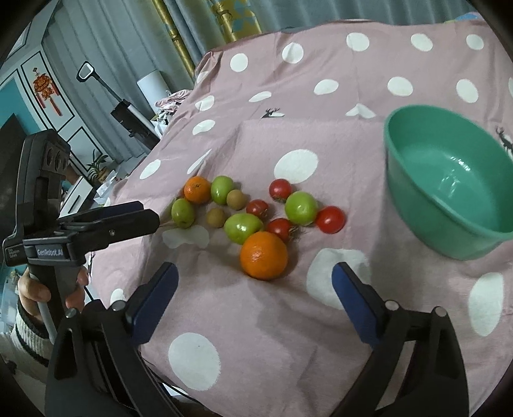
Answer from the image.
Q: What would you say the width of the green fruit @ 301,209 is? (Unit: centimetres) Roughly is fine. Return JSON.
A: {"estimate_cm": 3}
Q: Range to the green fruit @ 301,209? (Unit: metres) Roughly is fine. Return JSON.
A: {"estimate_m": 0.19}
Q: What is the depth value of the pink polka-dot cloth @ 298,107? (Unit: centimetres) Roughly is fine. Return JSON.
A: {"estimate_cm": 41}
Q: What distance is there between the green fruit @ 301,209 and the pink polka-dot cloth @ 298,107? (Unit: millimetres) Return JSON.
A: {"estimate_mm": 333}
